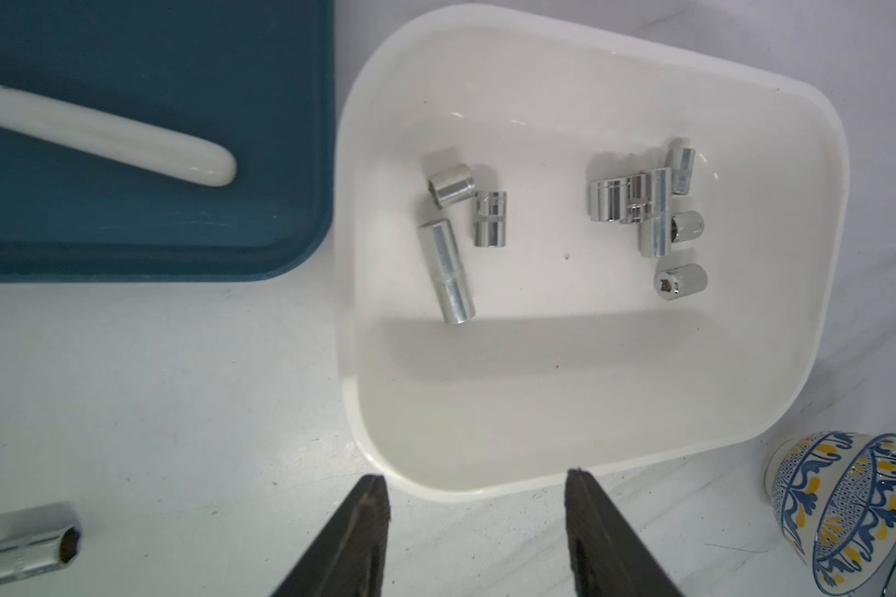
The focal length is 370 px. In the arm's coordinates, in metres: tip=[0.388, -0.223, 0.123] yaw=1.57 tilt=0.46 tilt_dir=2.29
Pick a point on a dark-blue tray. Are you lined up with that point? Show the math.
Dark-blue tray: pixel (148, 202)
Going straight down, the gripper lands at: (392, 349)
Error right in the picture ≈ -0.093 m
Error up in the picture ≈ 0.068 m
Picture right, in the arm's axes = (cos(yaw), sin(yaw)) = (cos(1.57), sin(1.57)) = (0.001, 1.000)
Picture up, in the arm's axes = (-sin(yaw), cos(yaw)) = (-1.000, 0.001)
Move = error right * picture right + error up * picture up = -0.093 * (0.001, 1.000) + 0.068 * (-1.000, 0.001) = (-0.068, -0.093) m
Target = tip + move = (0.388, -0.223) + (-0.068, -0.093) = (0.320, -0.316) m
Distance to move = sqrt((-0.068)^2 + (-0.093)^2) = 0.115 m
Lined up (within 0.02 m)? 0.115 >= 0.02, so no
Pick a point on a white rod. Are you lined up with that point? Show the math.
White rod: pixel (81, 129)
Going straight down, the gripper lands at: (392, 349)
Error right in the picture ≈ -0.104 m
Error up in the picture ≈ 0.091 m
Picture right, in the arm's axes = (cos(yaw), sin(yaw)) = (cos(1.57), sin(1.57)) = (0.001, 1.000)
Picture up, in the arm's axes = (-sin(yaw), cos(yaw)) = (-1.000, 0.001)
Move = error right * picture right + error up * picture up = -0.104 * (0.001, 1.000) + 0.091 * (-1.000, 0.001) = (-0.091, -0.104) m
Target = tip + move = (0.388, -0.223) + (-0.091, -0.104) = (0.297, -0.327) m
Distance to move = sqrt((-0.091)^2 + (-0.104)^2) = 0.138 m
Lined up (within 0.02 m)? 0.138 >= 0.02, so no
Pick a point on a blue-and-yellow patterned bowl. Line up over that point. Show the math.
Blue-and-yellow patterned bowl: pixel (846, 500)
Going straight down, the gripper lands at: (392, 349)
Error right in the picture ≈ 0.355 m
Error up in the picture ≈ -0.153 m
Picture right, in the arm's axes = (cos(yaw), sin(yaw)) = (cos(1.57), sin(1.57)) = (0.001, 1.000)
Picture up, in the arm's axes = (-sin(yaw), cos(yaw)) = (-1.000, 0.001)
Move = error right * picture right + error up * picture up = 0.355 * (0.001, 1.000) + (-0.153) * (-1.000, 0.001) = (0.153, 0.355) m
Target = tip + move = (0.388, -0.223) + (0.153, 0.355) = (0.541, 0.132) m
Distance to move = sqrt(0.153^2 + 0.355^2) = 0.387 m
Lined up already (within 0.02 m)? 0.387 >= 0.02, so no
